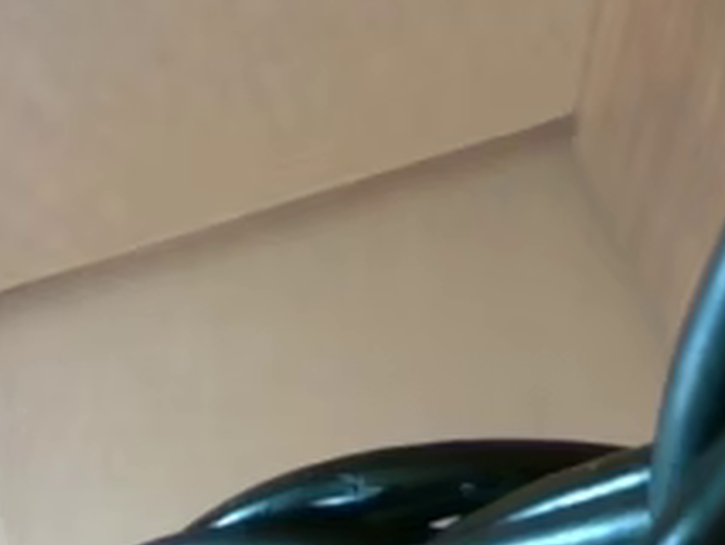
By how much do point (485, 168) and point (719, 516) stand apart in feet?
3.78

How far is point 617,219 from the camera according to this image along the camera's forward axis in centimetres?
105.8

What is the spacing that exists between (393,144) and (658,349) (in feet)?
1.08

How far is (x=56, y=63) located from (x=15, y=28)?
4.7 cm

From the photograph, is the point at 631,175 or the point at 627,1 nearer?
the point at 627,1

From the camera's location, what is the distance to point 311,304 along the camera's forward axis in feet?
3.87

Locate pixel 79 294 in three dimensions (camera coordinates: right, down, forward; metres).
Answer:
(-0.287, 0.024, 1.224)

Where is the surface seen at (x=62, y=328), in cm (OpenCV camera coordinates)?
(-30.1, 5.9, 121.3)

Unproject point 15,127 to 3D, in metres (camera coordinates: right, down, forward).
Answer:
(-0.247, -0.105, 0.867)

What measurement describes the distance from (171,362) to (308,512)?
1081mm

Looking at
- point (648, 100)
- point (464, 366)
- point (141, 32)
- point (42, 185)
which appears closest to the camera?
point (141, 32)

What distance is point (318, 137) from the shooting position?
99.4 cm

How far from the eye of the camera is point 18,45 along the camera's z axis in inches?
31.04

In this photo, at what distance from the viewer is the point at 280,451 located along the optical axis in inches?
44.22

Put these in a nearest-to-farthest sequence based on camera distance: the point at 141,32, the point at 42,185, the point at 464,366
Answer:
the point at 141,32, the point at 42,185, the point at 464,366

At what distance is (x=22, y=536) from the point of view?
1.14 metres

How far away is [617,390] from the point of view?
1099 mm

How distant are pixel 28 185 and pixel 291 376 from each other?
0.34 m

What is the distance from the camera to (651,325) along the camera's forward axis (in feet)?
3.49

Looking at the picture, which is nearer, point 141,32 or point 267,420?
point 141,32

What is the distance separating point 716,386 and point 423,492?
0.144ft

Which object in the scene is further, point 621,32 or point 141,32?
point 621,32

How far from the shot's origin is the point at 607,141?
99.5cm
